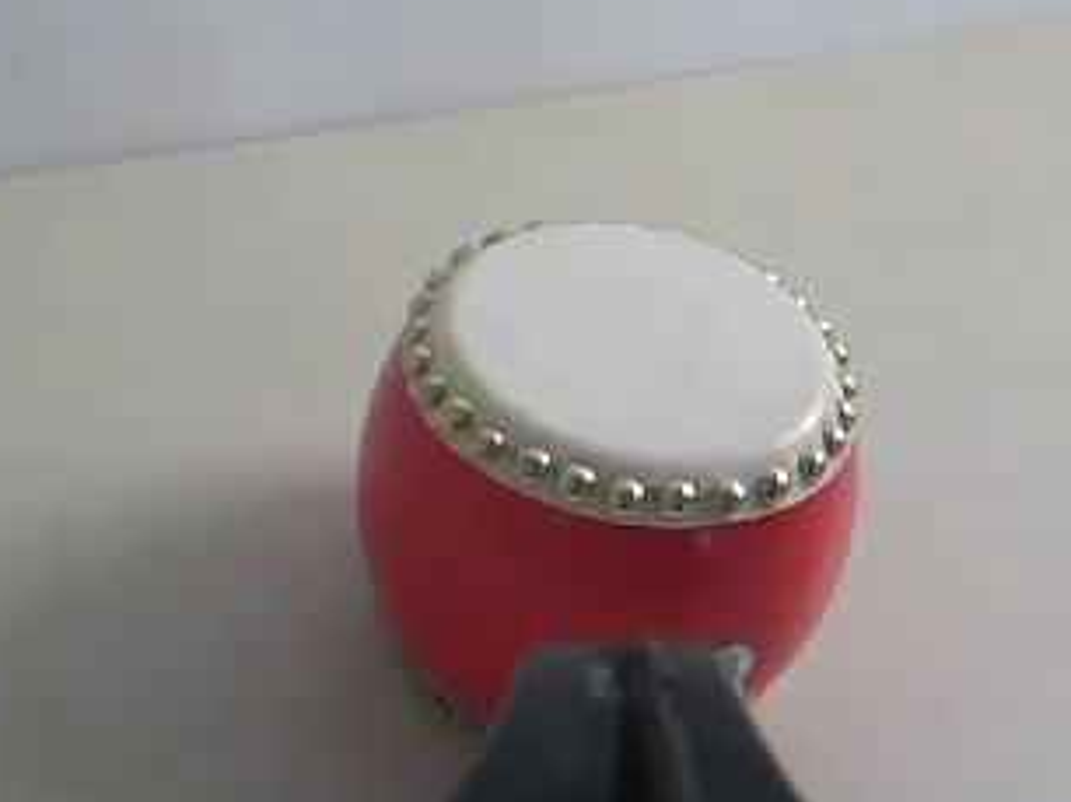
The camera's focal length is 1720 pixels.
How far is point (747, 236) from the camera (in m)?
0.696
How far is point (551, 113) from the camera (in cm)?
75.3
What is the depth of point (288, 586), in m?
0.501
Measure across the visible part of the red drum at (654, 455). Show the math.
Physical span ~ 12.8 cm
Opposite edges: (360, 489), (850, 433)
Span in the image = sqrt((850 - 360)**2 + (489 - 433)**2) = 493 px
